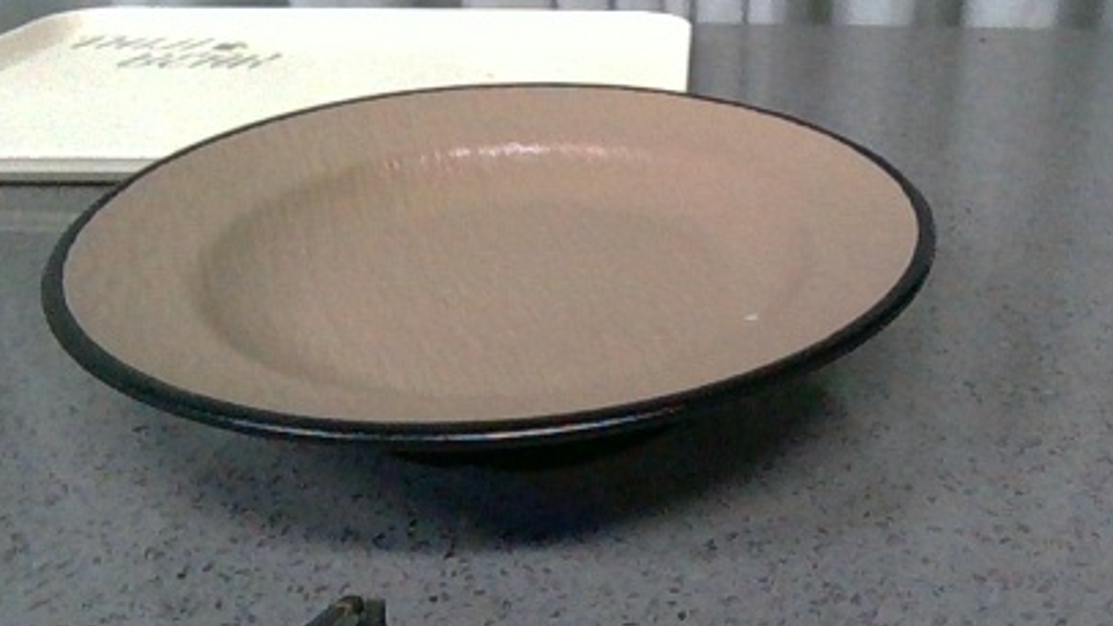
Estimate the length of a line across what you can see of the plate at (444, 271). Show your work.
Physical span ≈ 20.6 cm
Edges: (47, 269), (928, 269)
Span in the image = 928 - 47 = 881 px
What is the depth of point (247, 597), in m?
0.231
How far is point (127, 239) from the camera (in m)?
0.276
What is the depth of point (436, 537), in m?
0.248
